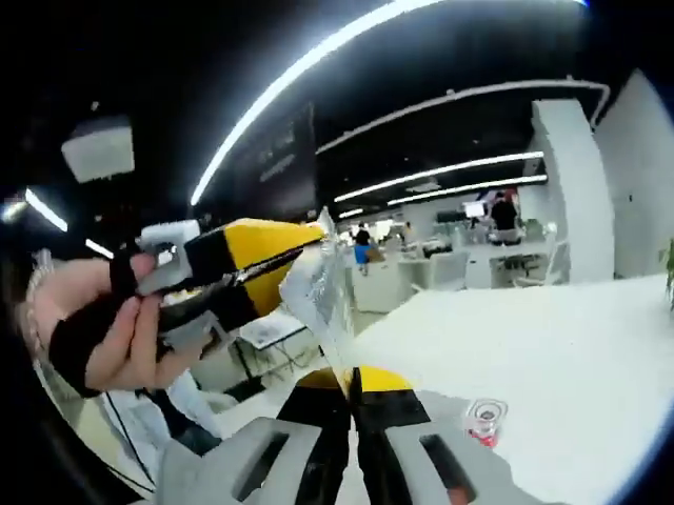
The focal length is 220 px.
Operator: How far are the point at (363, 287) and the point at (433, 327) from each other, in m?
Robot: 2.54 meters
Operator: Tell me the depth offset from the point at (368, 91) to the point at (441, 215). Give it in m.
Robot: 3.32 meters
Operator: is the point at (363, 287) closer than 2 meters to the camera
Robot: no
